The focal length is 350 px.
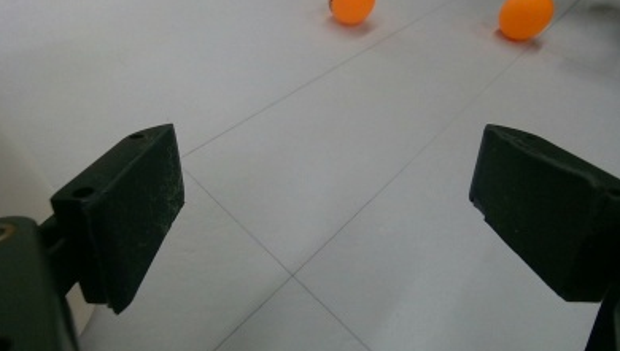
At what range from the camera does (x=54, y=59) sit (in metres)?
0.24

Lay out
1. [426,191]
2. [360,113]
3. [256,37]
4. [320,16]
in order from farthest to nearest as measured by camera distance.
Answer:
[320,16] → [256,37] → [360,113] → [426,191]

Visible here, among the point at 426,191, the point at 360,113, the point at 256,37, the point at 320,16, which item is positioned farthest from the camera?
the point at 320,16

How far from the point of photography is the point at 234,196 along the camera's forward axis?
177mm

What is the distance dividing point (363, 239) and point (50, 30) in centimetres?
28.1

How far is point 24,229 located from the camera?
64mm

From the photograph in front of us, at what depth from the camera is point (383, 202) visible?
0.18 m

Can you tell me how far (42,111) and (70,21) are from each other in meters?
0.11

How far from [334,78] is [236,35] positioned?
0.09 metres

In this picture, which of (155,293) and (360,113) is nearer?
(155,293)

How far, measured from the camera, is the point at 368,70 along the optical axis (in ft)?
0.85

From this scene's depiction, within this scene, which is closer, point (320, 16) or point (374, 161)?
point (374, 161)

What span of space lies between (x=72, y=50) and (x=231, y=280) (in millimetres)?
217

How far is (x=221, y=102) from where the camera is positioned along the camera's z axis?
0.731 feet

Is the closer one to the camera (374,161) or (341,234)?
(341,234)

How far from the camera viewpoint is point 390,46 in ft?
0.93

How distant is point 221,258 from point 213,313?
0.080 feet

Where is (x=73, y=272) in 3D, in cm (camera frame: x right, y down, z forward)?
(-4.8, 2.0, 6.9)

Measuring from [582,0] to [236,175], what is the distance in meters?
0.44

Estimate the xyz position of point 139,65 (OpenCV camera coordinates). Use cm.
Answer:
(-12.1, -7.8, 24.0)

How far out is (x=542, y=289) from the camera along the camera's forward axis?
16.0cm

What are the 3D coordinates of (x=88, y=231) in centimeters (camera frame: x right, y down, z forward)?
(-4.2, 1.1, 6.5)

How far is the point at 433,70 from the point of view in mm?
269
